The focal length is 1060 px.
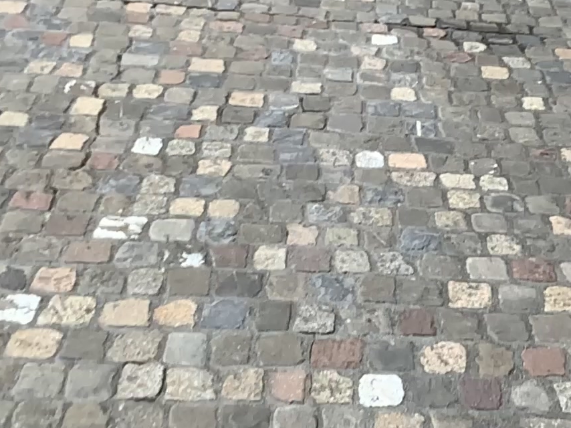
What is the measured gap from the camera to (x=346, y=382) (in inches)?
83.0

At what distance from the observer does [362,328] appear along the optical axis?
88.8 inches

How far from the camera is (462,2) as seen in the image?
12.4 ft

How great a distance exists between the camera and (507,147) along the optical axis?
292 centimetres

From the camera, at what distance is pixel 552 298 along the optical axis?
2.35 m

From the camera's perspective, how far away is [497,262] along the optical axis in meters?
2.46

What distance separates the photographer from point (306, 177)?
2.75 meters
